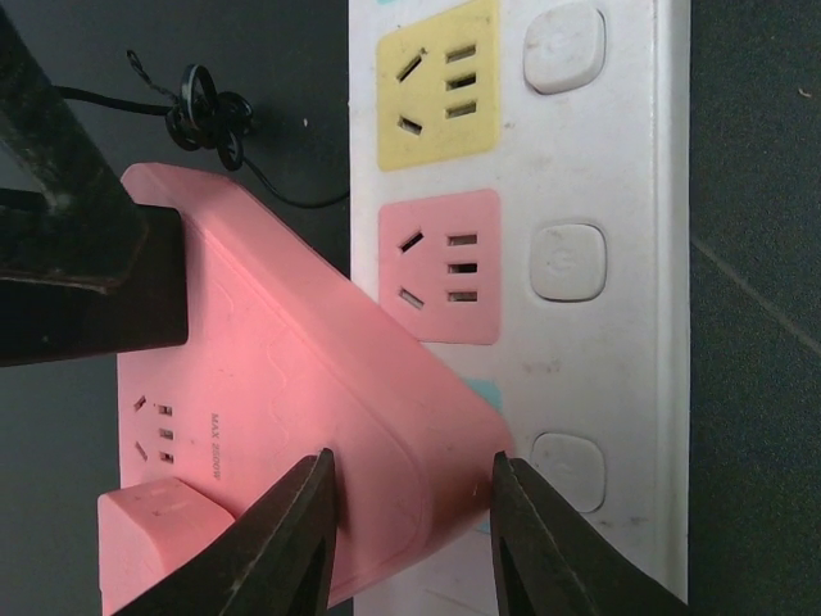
Which way should the wrist shift in the image, left or right, to go from hovering above the pink adapter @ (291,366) to hovering above the socket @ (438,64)?
Right.
Which of the socket or the pink adapter survives longer if the picture is cropped upward from its bottom?
The socket.
Which side of the pink adapter, right or left as the camera sees it, would you poke so that it slides farther from the socket?
Right.
